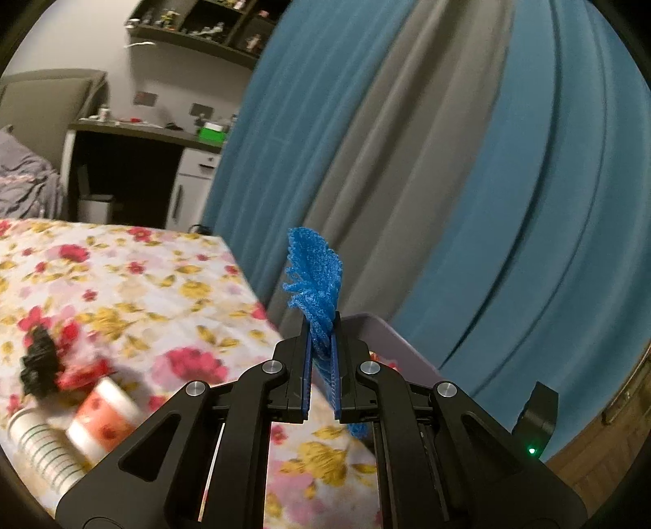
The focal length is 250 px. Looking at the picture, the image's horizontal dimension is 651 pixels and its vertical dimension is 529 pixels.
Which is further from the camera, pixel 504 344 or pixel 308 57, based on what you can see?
pixel 308 57

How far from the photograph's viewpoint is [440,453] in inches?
1.78

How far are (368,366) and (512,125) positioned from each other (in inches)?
20.62

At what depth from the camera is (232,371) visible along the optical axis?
303mm

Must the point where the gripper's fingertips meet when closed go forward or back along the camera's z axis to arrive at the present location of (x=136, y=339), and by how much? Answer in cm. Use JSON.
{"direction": "forward", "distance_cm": 12.9}

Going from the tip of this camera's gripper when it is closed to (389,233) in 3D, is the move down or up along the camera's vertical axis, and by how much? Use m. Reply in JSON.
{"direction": "up", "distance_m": 0.088}

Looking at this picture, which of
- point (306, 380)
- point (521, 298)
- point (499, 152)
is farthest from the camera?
point (499, 152)

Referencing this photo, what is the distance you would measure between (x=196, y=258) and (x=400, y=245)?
0.439 meters

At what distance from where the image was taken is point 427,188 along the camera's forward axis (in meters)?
0.440

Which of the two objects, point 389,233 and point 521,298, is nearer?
point 521,298

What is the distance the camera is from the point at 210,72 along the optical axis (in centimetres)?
124.3

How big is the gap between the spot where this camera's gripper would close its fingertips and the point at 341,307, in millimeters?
467

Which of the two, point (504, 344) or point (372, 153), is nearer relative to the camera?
point (504, 344)

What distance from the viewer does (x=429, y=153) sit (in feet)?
1.378

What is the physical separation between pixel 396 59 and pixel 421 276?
1.683ft

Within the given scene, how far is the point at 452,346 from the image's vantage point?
417mm

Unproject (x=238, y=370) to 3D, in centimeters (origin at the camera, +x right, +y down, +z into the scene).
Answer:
(-11.8, 15.6, 30.9)

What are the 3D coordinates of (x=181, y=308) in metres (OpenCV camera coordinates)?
(-0.232, 0.080, 0.355)

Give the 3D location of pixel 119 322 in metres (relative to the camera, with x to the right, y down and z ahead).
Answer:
(-0.295, 0.091, 0.261)

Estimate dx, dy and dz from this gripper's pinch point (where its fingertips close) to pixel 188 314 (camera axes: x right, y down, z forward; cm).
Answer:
(-21.6, 5.4, 22.3)

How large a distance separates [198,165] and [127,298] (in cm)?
106.1

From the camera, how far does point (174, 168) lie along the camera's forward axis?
3.636 ft

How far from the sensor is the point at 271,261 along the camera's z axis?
668 millimetres

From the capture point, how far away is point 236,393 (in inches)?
2.44

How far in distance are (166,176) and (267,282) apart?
98.2cm

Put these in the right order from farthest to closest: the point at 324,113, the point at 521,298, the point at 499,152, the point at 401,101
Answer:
the point at 324,113
the point at 401,101
the point at 499,152
the point at 521,298

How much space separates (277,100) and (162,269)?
756 millimetres
